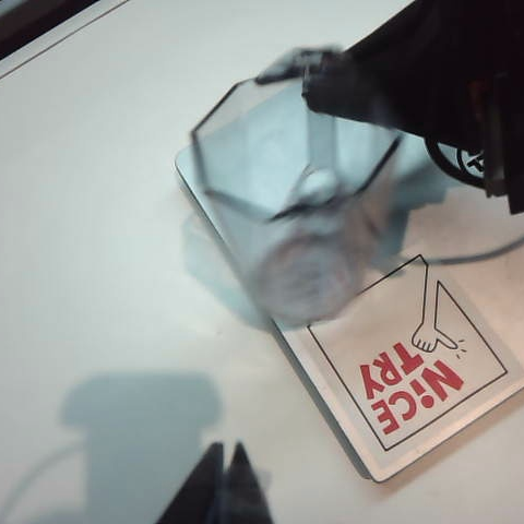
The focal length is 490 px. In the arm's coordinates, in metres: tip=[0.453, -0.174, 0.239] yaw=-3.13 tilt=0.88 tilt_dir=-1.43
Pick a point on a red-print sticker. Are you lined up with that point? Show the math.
Red-print sticker: at (414, 371)
Going straight down, the gripper lands at: (310, 456)
Gap right in the image: about 0.058 m
Gap up in the image: about 0.043 m
Image right, in the arm's axes = (cos(yaw), sin(yaw)) = (cos(-3.13), sin(-3.13)) = (-1.000, -0.012)
Image up, in the arm's axes = (-sin(yaw), cos(yaw)) = (0.012, -1.000)
Move = gap right * image right + gap up * image up = 0.058 * (-1.000, -0.012) + 0.043 * (0.012, -1.000) = (-0.057, -0.044) m
Goal = tip + move = (0.453, -0.174) + (-0.057, -0.044) = (0.396, -0.218) m
Distance to move = sqrt((-0.057)^2 + (-0.044)^2) = 0.072 m
Lined up (within 0.02 m)? 0.072 >= 0.02, so no
